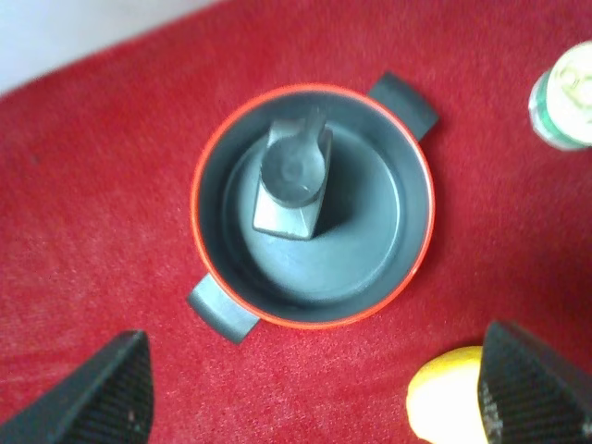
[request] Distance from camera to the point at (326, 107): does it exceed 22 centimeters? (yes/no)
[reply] yes
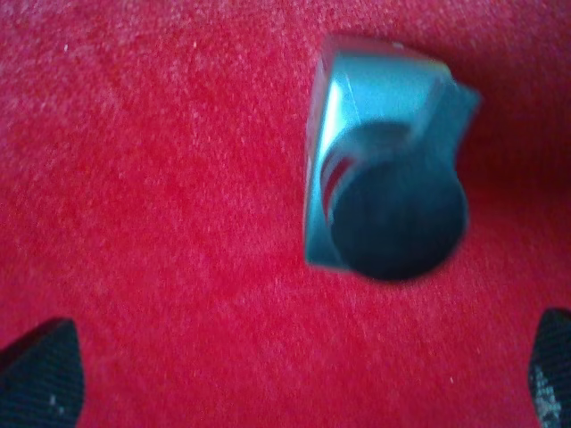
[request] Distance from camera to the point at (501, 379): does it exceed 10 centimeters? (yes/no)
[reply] yes
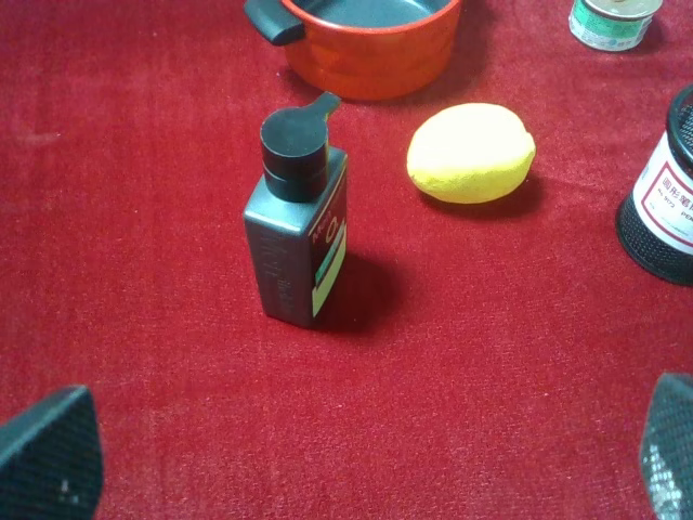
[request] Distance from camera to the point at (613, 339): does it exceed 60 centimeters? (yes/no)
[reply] no
